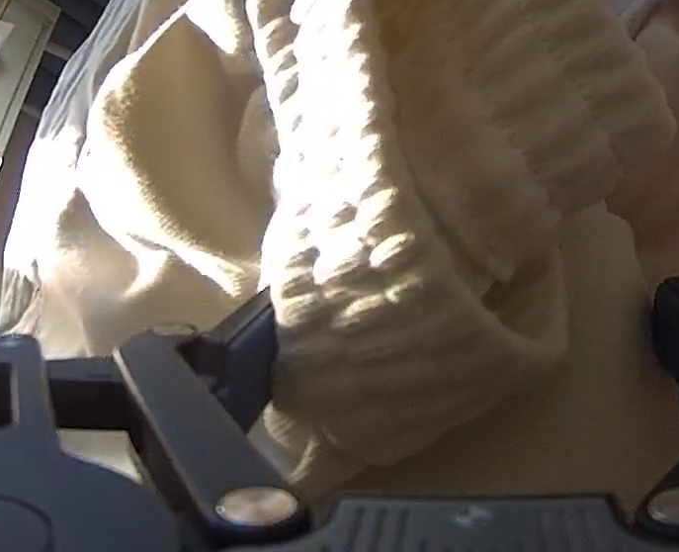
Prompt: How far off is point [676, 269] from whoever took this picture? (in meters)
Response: 0.167 meters

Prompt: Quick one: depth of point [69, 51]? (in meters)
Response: 1.914 meters

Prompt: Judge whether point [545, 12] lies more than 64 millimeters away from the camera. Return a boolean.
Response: true

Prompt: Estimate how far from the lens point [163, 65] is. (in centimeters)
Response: 17.8 centimeters

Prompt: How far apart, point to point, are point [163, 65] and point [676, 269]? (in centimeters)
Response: 13.8 centimeters

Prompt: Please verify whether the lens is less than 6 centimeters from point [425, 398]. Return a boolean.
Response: false

